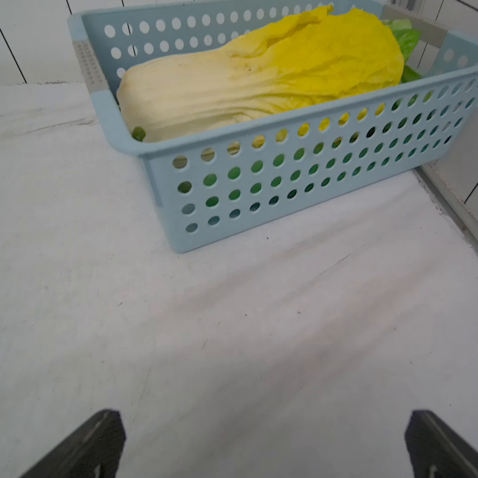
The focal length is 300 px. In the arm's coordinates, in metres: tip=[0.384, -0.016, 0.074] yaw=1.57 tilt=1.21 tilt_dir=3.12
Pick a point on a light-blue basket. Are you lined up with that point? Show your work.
Light-blue basket: pixel (225, 185)
Spot straight below the gripper: (262, 465)
Offset right in the picture: about -0.025 m
Offset up in the picture: about 0.125 m
Picture right, in the arm's axes = (cos(yaw), sin(yaw)) = (cos(1.57), sin(1.57)) = (0.001, 1.000)
Picture up, in the arm's axes = (-sin(yaw), cos(yaw)) = (-1.000, 0.001)
Move = offset right * picture right + offset up * picture up = -0.025 * (0.001, 1.000) + 0.125 * (-1.000, 0.001) = (-0.125, -0.025) m
Goal = tip + move = (0.384, -0.016) + (-0.125, -0.025) = (0.259, -0.041) m
Length of the move = sqrt((-0.125)^2 + (-0.025)^2) = 0.127 m
Lined up (within 0.02 m)? 0.127 >= 0.02, so no
